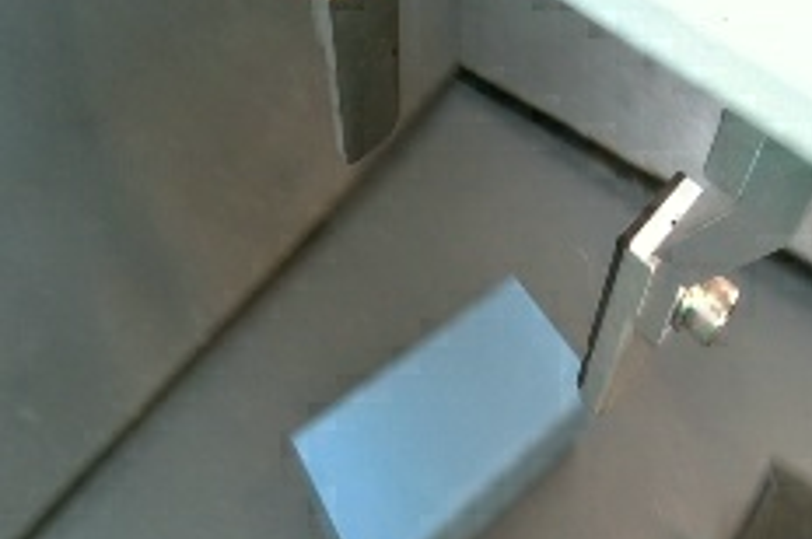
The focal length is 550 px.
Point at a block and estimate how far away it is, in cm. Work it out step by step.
Location: (418, 460)
Edge pixels: (331, 532), (572, 352)
Apparent size = √((572 - 331)² + (532 - 352)²) = 301 px
Physical size ≈ 10.0 cm
Depth = focal length × physical size / apparent size = 550 × 10.0 / 301 = 18.3 cm
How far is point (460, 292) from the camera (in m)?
0.260
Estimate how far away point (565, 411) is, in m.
0.197
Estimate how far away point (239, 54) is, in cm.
23.9
